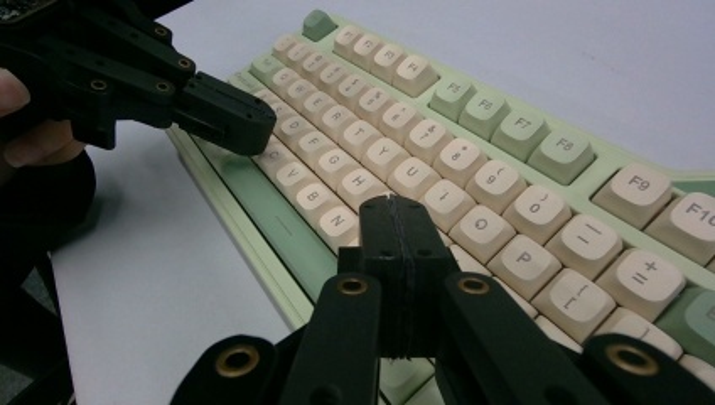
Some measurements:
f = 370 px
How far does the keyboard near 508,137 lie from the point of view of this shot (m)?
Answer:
0.153 m.
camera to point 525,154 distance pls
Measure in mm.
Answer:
About 150 mm from the camera.
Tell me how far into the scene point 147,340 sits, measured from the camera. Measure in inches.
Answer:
Its depth is about 6.8 in.
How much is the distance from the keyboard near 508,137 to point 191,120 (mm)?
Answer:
That's roughly 135 mm.
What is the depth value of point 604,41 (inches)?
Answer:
9.0 in.
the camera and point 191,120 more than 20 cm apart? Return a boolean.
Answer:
false
